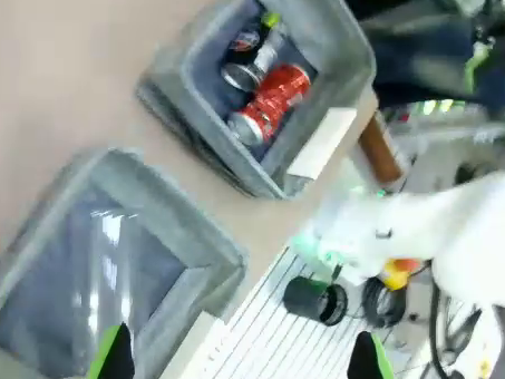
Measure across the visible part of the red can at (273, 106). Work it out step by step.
Actual size ~ 5.0 cm
Edge pixels: (255, 91), (284, 116)
Apparent size = sqrt((284 - 255)**2 + (116 - 91)**2) = 38 px
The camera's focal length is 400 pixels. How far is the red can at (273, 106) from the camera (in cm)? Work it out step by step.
Distance = focal length * actual size / apparent size = 400 * 5.0 / 38 = 52.6 cm
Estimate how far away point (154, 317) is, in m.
0.492
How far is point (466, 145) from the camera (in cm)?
250.3
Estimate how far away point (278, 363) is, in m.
0.796
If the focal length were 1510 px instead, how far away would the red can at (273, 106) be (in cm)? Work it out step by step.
Distance = focal length * actual size / apparent size = 1510 * 5.0 / 38 = 198.7 cm
